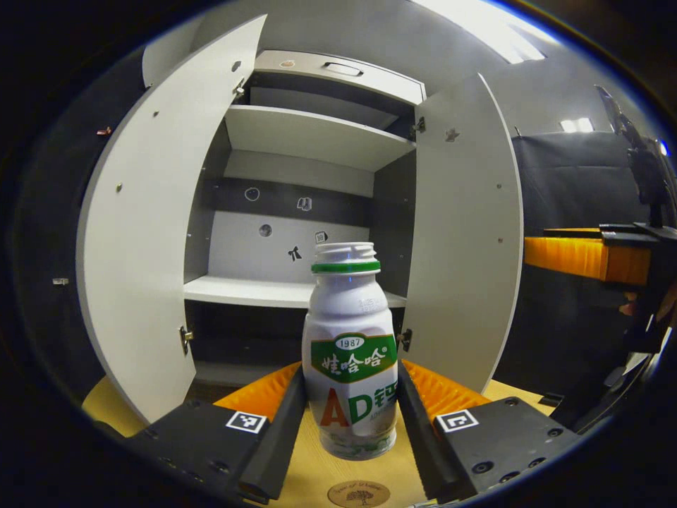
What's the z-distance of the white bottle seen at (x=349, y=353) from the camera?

around 0.094 m

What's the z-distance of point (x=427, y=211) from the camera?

around 0.452 m

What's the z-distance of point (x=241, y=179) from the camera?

around 0.613 m

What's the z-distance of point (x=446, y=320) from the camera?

around 0.358 m

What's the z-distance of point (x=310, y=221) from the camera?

around 0.688 m

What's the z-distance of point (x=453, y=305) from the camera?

around 0.351 m

